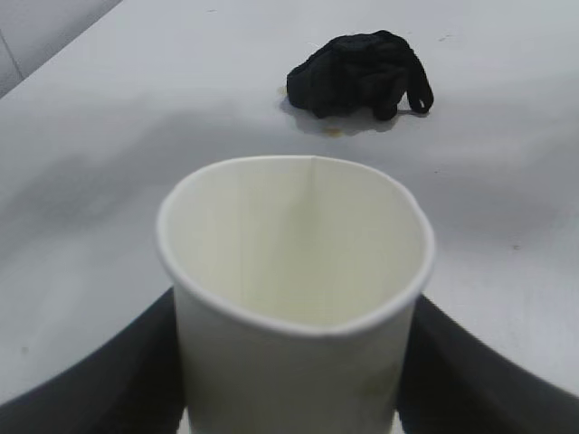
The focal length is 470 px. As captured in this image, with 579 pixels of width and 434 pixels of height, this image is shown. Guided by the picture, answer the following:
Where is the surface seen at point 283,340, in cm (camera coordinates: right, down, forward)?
(-0.1, 2.2, 7.1)

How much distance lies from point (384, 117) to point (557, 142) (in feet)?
0.370

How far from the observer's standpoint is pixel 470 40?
0.394 m

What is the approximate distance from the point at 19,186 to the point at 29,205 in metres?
0.022

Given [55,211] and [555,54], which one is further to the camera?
[555,54]

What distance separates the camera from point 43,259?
24.2 centimetres

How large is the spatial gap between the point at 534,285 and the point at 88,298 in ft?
0.718

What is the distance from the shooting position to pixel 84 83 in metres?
0.375

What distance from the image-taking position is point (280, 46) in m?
0.402

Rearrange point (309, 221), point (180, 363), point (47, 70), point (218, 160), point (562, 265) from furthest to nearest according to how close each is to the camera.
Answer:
point (47, 70) > point (218, 160) > point (562, 265) > point (309, 221) > point (180, 363)

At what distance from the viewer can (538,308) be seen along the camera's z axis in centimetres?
20.9

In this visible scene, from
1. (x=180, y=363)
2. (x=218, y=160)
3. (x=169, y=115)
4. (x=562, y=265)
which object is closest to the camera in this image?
(x=180, y=363)

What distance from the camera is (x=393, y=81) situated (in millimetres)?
301

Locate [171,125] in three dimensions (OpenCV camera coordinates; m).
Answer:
(-0.088, -0.057, 0.326)

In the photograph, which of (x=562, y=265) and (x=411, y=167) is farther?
(x=411, y=167)

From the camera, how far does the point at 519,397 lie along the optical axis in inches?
2.55

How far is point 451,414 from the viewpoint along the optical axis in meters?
0.074

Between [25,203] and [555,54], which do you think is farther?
[555,54]

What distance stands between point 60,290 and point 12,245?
49 millimetres

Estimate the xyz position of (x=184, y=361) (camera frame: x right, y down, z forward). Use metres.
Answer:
(-0.024, 0.035, 0.100)

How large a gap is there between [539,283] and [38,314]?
0.244 meters

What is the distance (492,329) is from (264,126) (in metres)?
0.197

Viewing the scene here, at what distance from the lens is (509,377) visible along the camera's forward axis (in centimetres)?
7.1
